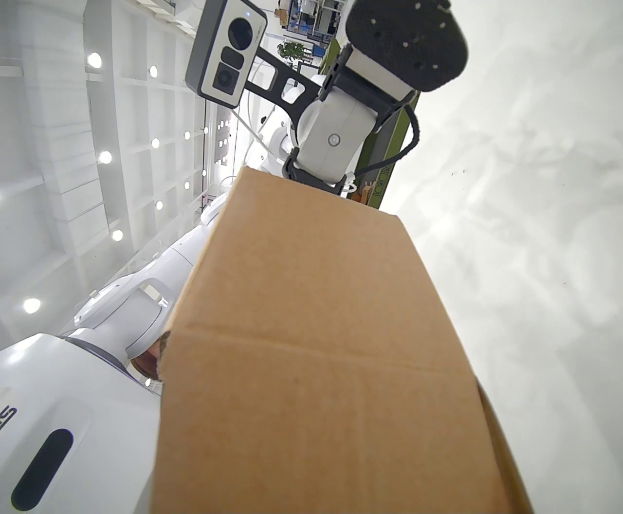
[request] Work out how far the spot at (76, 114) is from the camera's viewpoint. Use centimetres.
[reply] 306 centimetres
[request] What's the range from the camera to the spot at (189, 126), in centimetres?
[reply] 538 centimetres
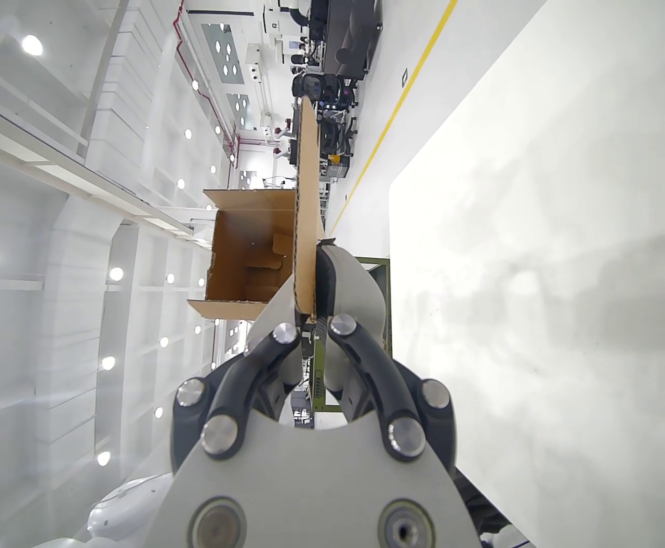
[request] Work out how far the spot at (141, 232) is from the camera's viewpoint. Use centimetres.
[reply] 437 centimetres
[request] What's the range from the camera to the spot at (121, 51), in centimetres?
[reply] 352 centimetres
